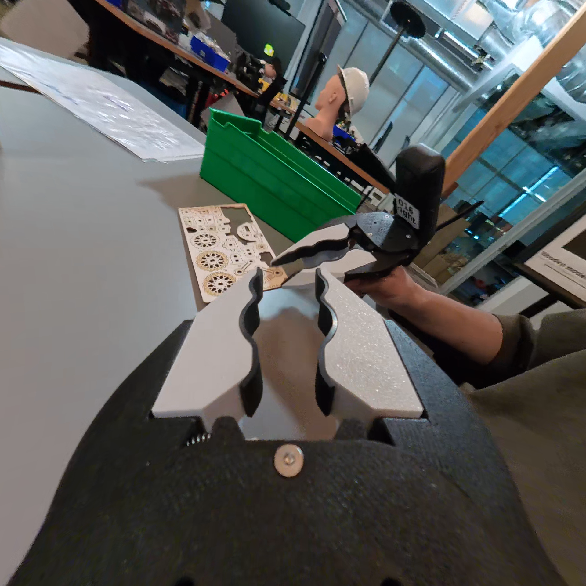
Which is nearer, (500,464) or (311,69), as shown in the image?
(500,464)

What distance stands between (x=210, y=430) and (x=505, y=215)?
635.6 cm

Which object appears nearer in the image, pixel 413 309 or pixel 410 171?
pixel 410 171

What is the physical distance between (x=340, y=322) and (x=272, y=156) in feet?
1.174

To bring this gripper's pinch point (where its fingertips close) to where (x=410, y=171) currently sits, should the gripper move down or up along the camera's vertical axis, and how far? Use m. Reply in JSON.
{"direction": "up", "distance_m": 0.096}

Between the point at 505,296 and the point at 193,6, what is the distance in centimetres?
374.9

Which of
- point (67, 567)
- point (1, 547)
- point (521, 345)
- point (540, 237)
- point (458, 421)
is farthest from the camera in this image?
point (540, 237)

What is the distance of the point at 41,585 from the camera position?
0.126 ft

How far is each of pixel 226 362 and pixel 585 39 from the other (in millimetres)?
3251

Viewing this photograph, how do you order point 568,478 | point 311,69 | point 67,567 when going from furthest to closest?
point 311,69 > point 568,478 > point 67,567

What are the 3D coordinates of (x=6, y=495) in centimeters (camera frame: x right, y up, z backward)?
(-12.3, -8.7, -10.5)

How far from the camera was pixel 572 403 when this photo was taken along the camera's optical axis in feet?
0.650

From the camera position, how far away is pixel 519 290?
2.406 meters

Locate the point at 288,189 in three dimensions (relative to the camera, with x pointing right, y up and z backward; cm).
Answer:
(-0.8, 16.6, -39.5)

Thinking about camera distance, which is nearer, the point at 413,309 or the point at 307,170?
the point at 413,309

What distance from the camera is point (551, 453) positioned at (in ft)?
0.609

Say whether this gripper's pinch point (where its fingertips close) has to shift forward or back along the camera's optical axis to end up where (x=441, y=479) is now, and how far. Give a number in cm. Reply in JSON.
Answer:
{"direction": "back", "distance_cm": 10.5}

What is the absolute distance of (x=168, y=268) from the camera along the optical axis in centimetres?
24.3

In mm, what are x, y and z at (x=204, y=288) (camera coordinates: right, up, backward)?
(-88, 4, -243)

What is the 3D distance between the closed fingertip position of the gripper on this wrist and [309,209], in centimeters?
28.1

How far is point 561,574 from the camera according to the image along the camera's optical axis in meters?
0.143

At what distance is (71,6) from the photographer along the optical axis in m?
1.628

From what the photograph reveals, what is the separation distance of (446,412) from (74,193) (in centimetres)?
34.3

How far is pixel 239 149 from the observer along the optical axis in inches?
14.99

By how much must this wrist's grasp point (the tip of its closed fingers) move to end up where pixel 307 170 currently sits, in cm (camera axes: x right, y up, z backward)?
(3.3, 26.2, -40.3)

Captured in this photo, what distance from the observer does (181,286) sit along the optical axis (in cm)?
23.6

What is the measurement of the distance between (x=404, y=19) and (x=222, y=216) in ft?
10.989
